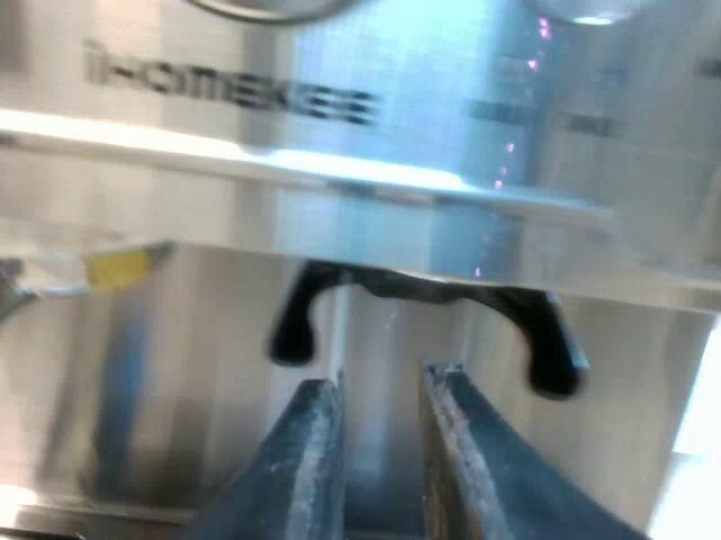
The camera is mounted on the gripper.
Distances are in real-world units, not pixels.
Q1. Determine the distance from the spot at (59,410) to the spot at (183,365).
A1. ~2 inches

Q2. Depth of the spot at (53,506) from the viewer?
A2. ~10 inches

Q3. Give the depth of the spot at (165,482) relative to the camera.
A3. ~11 inches

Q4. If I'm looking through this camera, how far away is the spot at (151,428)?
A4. ~10 inches

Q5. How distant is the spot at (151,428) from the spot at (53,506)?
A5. ~2 inches

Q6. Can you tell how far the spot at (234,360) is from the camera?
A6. ~10 inches

